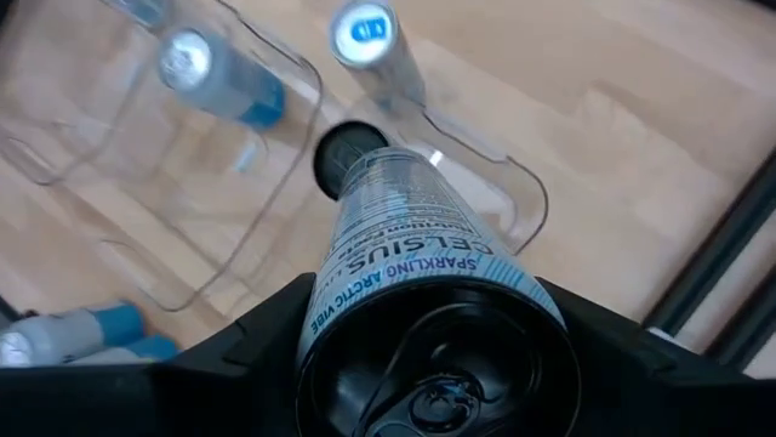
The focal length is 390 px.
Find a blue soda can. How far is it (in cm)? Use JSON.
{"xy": [220, 80], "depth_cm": 31.9}
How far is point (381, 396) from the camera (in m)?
0.07
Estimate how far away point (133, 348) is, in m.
0.42
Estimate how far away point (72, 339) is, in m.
0.38
